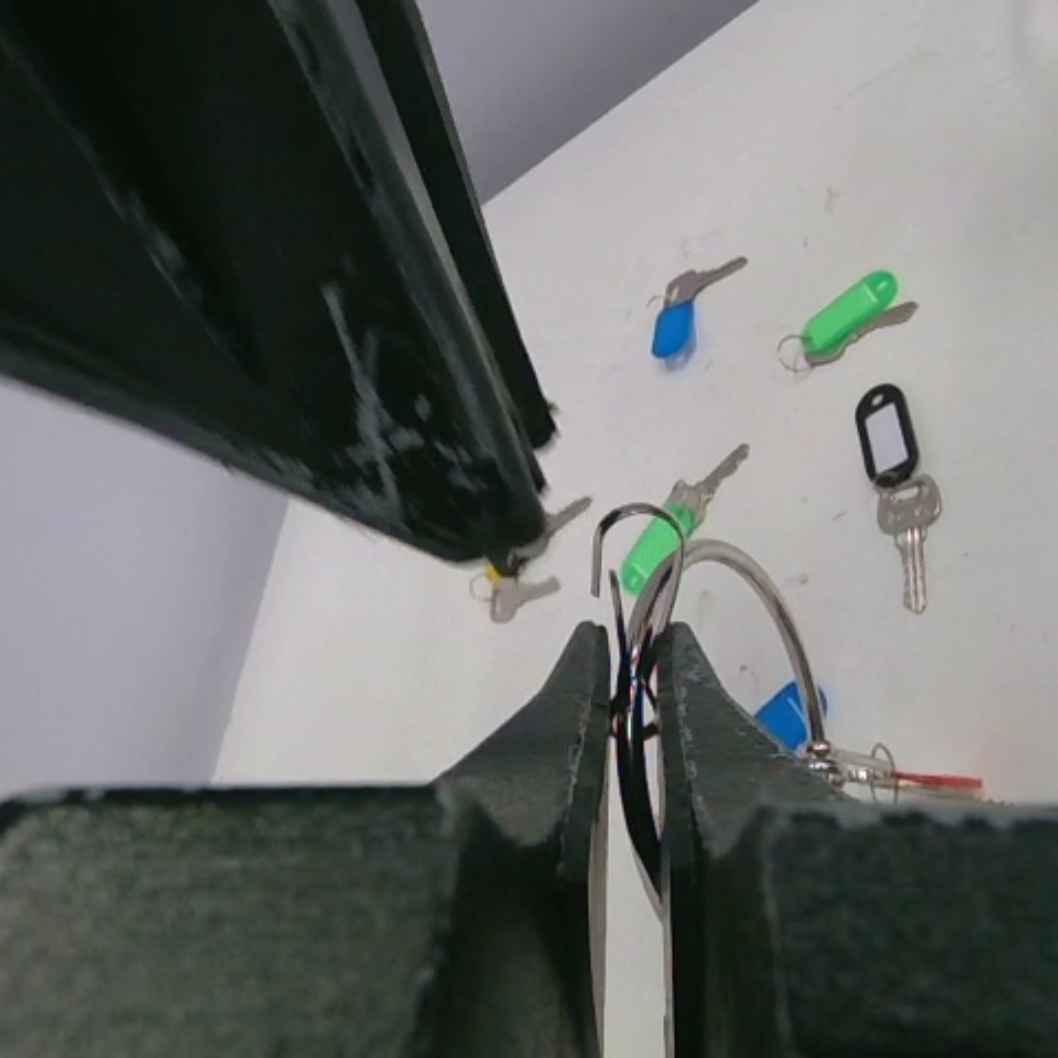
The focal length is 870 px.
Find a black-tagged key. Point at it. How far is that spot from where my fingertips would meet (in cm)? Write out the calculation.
Where the fingertips would meet: at (645, 642), depth: about 14.9 cm
Black-tagged key: at (880, 417), depth: about 35.1 cm
Ahead = object depth - fingertip depth = 35.1 - 14.9 = 20.2 cm
Right of the fingertips: about 9.6 cm
Down from the fingertips: about -6.7 cm
Straight-line distance = sqrt(ahead^2 + right^2 + down^2) = sqrt(20.2^2 + 9.6^2 + (-6.7)^2) = 23.3 cm
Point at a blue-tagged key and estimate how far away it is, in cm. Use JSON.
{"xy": [675, 329], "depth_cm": 45.4}
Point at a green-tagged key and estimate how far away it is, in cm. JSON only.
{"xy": [691, 501], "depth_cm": 40.6}
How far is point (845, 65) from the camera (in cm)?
45.5
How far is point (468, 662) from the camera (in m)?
0.483
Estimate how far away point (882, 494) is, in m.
0.337
